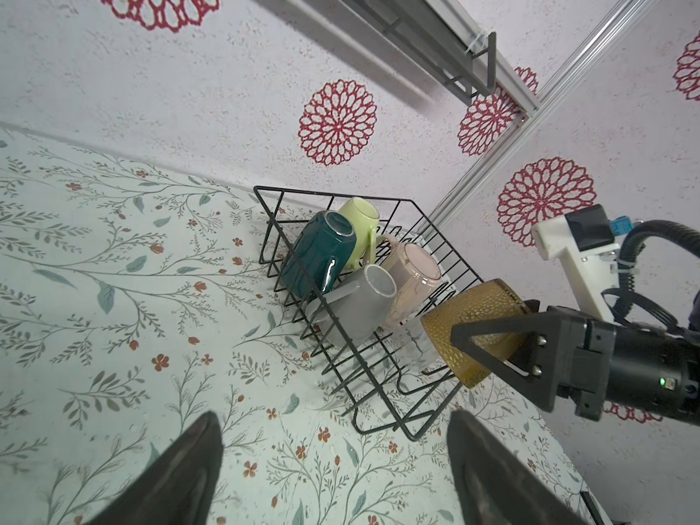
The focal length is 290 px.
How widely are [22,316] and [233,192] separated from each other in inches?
13.47

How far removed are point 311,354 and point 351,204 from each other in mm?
232

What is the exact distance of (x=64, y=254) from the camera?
311 millimetres

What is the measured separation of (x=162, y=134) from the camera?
0.48 metres

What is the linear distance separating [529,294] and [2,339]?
90.7 centimetres

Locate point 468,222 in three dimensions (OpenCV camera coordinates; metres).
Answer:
(0.351, -0.111, 0.892)

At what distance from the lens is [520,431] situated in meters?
0.58

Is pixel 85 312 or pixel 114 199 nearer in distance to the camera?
pixel 85 312

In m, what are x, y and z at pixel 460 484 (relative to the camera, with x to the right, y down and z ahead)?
(0.032, 0.061, 0.089)

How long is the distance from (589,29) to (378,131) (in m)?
0.50

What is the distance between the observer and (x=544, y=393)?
0.719 ft

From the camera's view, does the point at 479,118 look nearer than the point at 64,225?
No

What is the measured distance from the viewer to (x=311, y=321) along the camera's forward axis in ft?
1.34

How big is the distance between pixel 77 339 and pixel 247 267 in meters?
0.21

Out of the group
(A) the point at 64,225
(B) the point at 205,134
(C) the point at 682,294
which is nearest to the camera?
(A) the point at 64,225

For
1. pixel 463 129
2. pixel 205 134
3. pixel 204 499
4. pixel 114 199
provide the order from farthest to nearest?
pixel 463 129
pixel 205 134
pixel 114 199
pixel 204 499

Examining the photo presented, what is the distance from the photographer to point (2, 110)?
0.38 meters

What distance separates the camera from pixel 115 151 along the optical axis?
1.525ft

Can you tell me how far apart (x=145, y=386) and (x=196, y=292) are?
12.1cm

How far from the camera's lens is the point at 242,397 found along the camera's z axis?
32.5 cm

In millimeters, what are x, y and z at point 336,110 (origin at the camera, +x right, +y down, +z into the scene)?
(-29, -281, 577)

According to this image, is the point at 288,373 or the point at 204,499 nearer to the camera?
the point at 204,499

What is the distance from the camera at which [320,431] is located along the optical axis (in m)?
0.35
